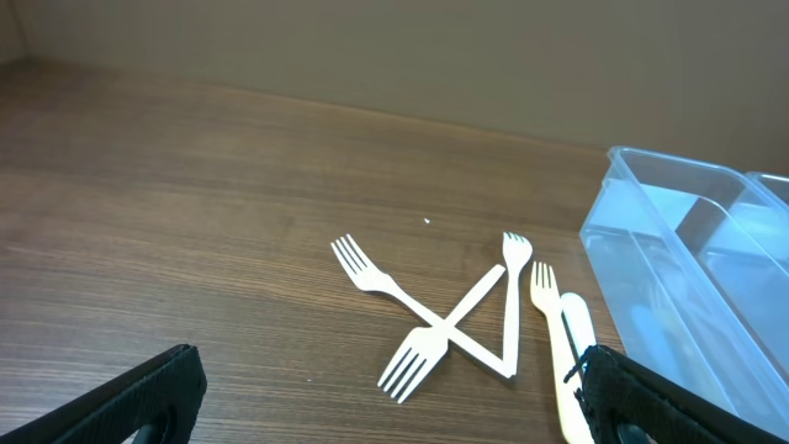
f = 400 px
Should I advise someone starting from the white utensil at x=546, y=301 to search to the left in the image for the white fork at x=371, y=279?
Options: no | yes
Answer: yes
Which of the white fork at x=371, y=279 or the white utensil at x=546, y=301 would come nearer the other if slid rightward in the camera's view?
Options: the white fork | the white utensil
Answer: the white fork
